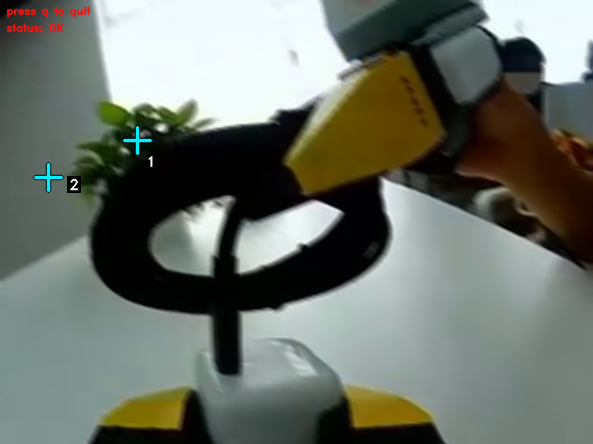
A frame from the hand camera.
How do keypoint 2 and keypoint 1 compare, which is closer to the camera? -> Keypoint 1.
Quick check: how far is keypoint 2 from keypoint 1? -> Around 181.1 cm.
